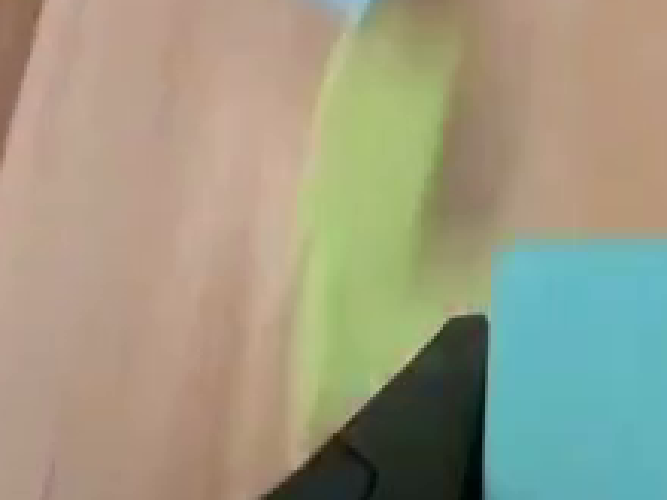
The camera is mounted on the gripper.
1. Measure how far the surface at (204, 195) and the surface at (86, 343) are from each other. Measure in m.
Estimated: 0.044 metres.
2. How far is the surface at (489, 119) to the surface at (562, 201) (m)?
It's about 0.030 metres.
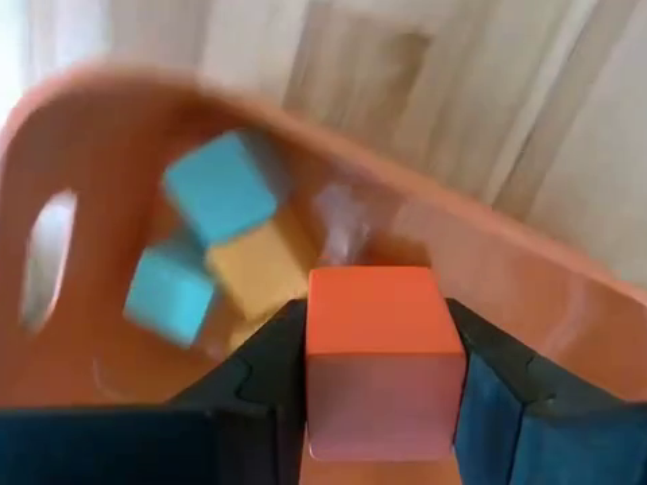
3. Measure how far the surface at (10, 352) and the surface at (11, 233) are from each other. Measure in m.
Estimated: 0.050 metres.
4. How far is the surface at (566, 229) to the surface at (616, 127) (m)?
It's about 0.042 metres.
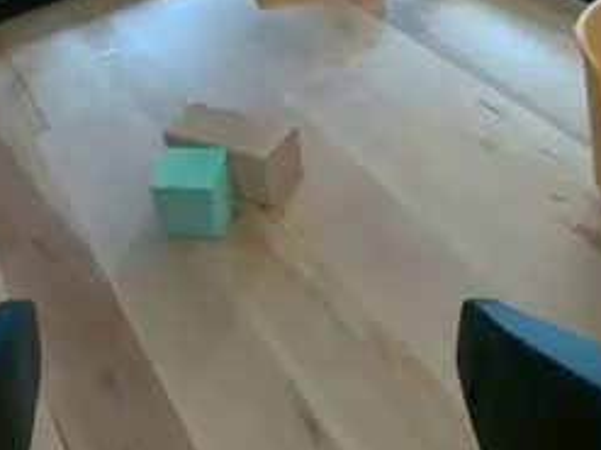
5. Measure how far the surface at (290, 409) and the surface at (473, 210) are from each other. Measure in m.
Estimated: 0.128 metres.
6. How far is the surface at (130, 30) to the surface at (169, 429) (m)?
It's about 0.325 metres.
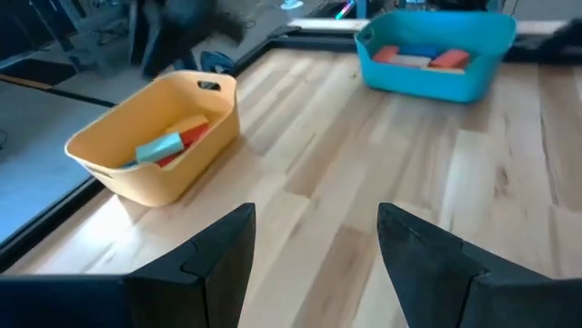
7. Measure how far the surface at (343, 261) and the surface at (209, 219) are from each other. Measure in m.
Estimated: 0.157 metres.
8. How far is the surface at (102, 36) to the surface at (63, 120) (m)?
It's about 1.325 metres.
